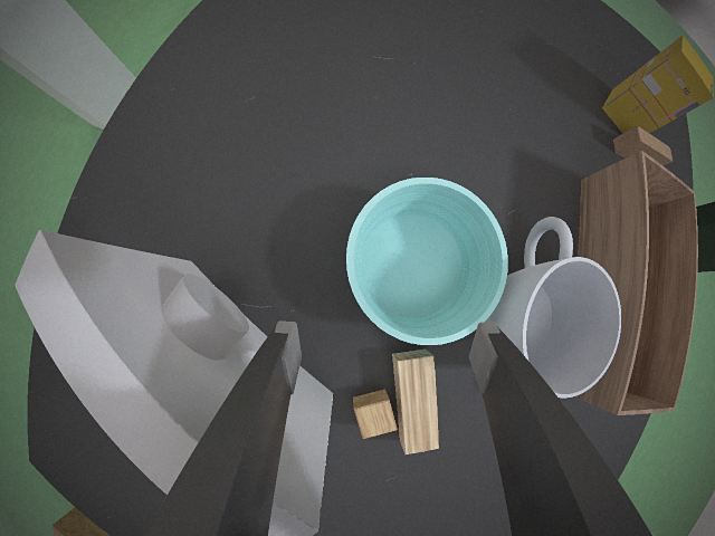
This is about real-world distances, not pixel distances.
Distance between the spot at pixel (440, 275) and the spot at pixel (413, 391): 97 mm
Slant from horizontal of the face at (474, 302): 84 deg
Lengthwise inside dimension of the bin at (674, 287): 213 mm
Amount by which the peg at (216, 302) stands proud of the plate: 21 mm
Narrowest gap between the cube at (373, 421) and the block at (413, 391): 5 mm
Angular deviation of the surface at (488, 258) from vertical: 5 deg
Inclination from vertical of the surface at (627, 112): 0 deg
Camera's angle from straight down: 4 deg
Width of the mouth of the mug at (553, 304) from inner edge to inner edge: 91 mm
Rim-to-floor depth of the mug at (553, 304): 82 mm
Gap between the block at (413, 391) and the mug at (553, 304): 46 mm
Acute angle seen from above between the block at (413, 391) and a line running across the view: 84 deg
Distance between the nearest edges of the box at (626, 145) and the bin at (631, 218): 62 mm
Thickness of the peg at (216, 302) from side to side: 46 mm
